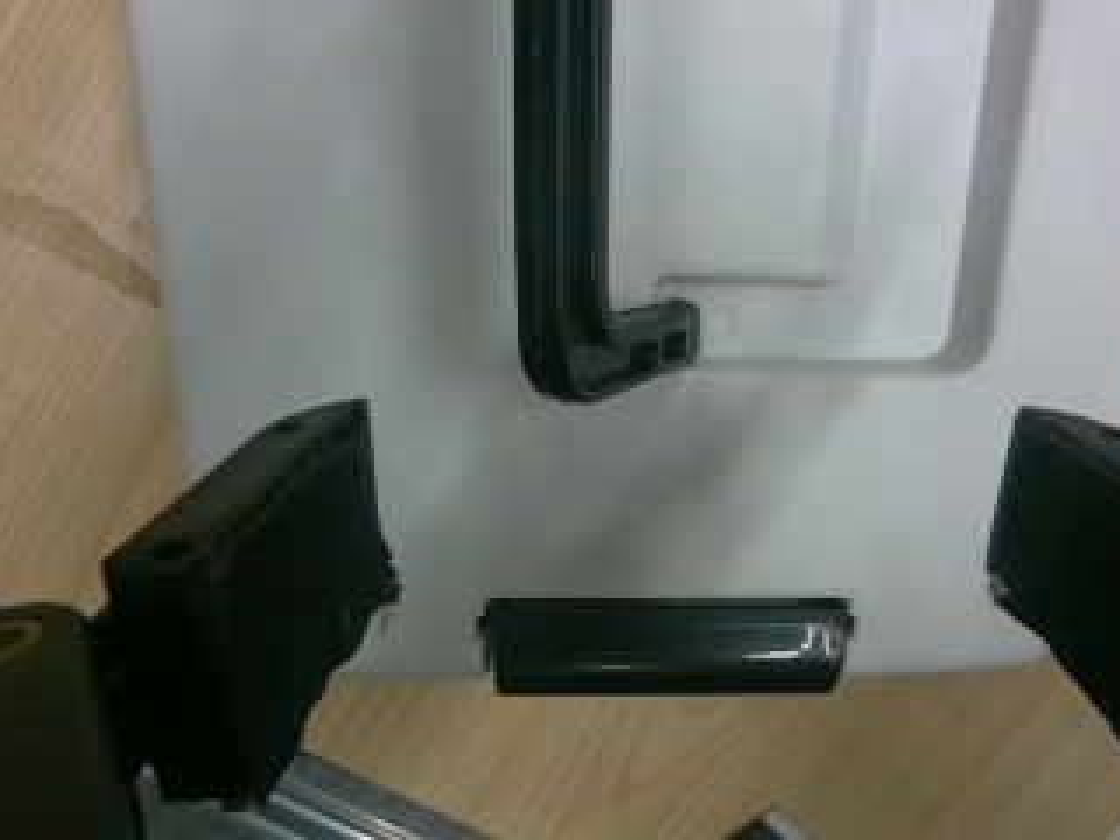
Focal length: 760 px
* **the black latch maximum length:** 0.068 m.
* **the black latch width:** 0.019 m.
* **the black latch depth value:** 0.144 m.
